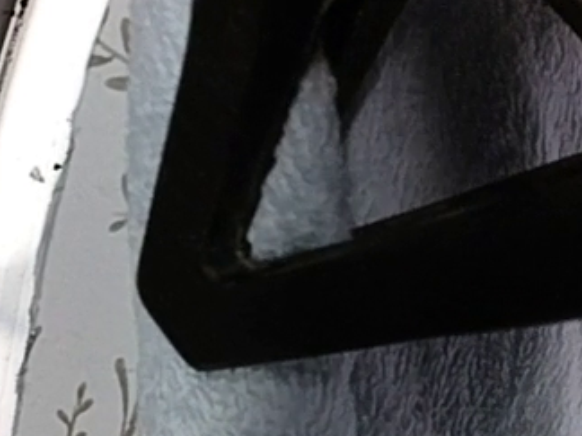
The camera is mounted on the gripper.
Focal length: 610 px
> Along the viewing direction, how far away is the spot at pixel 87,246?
0.091m
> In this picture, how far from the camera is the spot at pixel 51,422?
0.089m
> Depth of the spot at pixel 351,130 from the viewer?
0.093m
